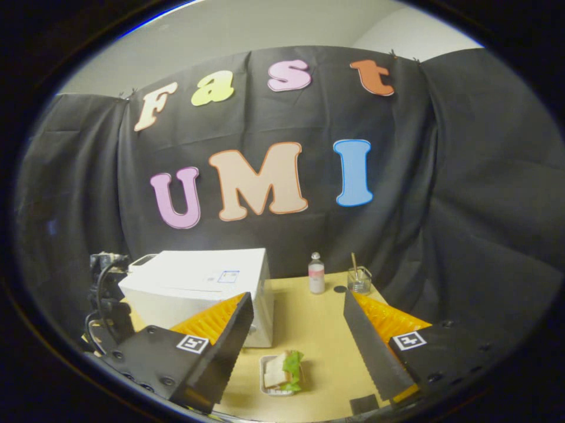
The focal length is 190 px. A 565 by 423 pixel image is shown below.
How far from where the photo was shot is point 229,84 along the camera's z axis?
65.9 centimetres

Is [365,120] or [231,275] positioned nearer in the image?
[231,275]

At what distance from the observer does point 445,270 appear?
0.57 m

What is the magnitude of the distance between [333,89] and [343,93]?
49mm

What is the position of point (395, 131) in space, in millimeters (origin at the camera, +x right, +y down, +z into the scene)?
(495, -415, 663)

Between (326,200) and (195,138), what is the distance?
652 mm

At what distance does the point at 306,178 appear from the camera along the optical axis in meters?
0.72

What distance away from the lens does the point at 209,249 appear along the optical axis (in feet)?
2.67

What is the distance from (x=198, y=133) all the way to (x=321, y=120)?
53.4 cm

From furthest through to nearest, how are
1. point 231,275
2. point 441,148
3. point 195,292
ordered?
1. point 441,148
2. point 231,275
3. point 195,292

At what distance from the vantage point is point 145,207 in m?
0.80

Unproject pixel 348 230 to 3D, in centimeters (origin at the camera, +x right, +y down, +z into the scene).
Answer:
(27.9, 8.9, 76.3)

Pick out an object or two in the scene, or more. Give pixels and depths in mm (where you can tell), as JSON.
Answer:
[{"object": "clear glass", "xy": [359, 280]}, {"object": "microwave oven", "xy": [196, 285], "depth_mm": 402}, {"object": "shallow pale tray", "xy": [263, 376]}, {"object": "small bottle", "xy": [316, 275], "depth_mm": 648}]

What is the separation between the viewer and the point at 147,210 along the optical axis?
804 mm

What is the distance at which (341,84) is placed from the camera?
633 millimetres

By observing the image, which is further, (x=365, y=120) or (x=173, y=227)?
(x=173, y=227)

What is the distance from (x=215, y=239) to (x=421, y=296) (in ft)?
3.61

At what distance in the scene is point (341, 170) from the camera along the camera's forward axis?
0.71 m
